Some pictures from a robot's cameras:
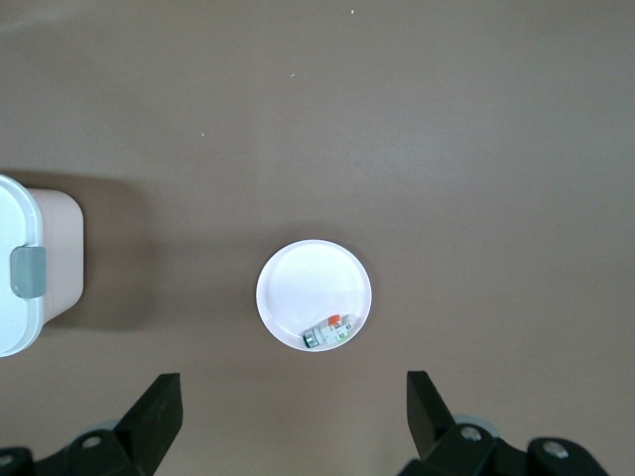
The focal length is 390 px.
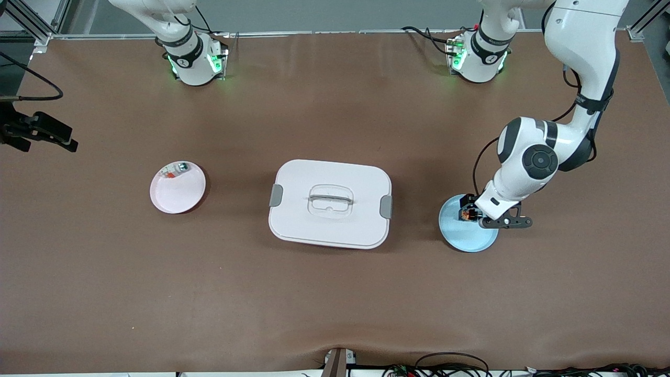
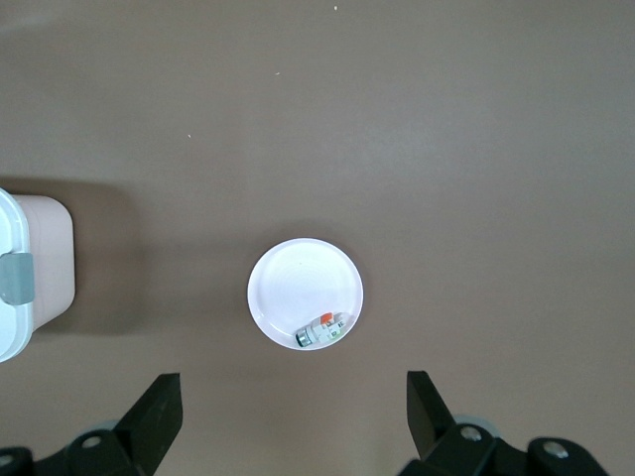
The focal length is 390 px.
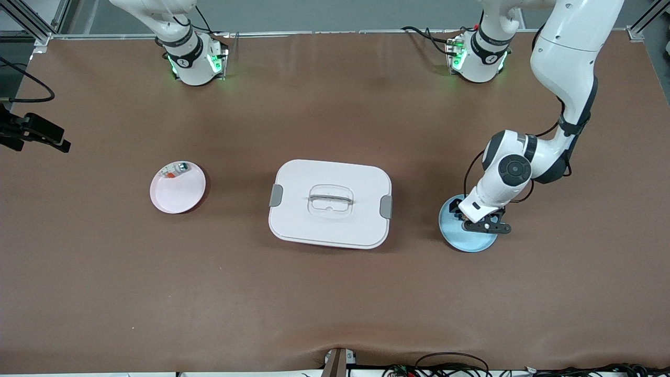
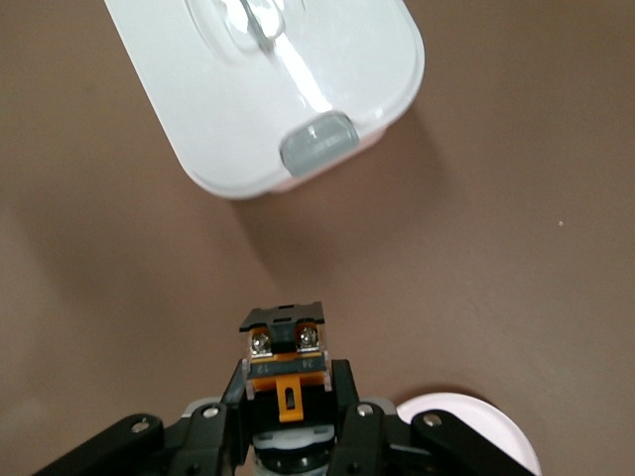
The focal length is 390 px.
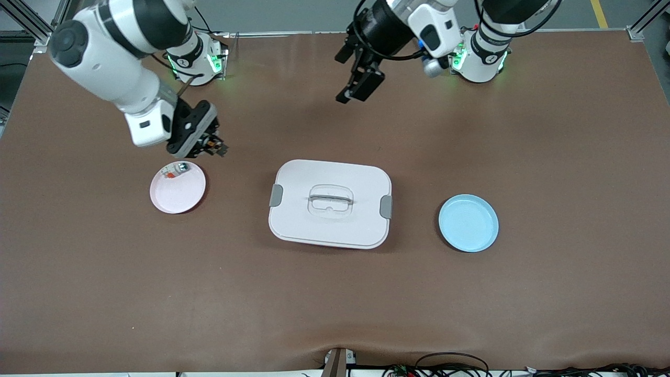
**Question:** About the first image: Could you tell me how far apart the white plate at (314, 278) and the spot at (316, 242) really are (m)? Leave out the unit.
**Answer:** 0.060

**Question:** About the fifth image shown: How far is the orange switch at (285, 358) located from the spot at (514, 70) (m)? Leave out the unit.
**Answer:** 0.474

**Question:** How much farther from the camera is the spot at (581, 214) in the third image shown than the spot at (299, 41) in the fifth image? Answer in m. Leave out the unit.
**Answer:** 0.273

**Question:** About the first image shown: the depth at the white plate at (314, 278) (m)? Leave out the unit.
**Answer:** 0.626

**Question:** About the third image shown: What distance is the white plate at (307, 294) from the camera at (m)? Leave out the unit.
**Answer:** 0.628

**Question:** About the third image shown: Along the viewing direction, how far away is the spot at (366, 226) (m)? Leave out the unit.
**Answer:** 0.616

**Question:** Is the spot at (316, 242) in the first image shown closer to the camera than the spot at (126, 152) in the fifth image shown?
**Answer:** no

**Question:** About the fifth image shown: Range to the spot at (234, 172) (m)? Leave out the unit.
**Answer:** 0.339

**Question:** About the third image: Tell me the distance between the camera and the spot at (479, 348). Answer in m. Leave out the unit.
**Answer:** 0.640

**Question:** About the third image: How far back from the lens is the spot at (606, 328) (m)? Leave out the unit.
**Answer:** 0.632

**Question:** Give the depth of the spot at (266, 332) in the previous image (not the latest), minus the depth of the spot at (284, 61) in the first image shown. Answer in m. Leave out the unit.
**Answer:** -0.459

